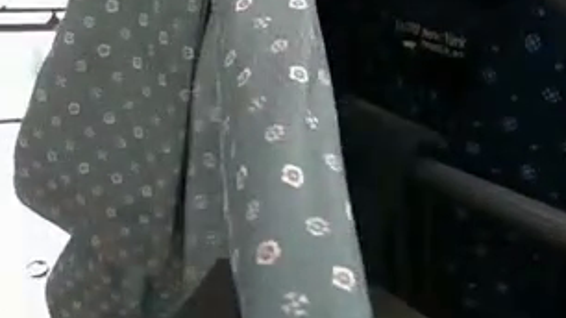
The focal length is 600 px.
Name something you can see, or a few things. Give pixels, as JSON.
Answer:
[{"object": "navy dotted shirt", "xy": [563, 148]}]

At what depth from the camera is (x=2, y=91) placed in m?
2.980

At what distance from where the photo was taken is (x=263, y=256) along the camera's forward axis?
81 mm

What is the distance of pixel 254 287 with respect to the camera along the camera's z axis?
0.079 metres

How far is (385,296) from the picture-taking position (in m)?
0.088
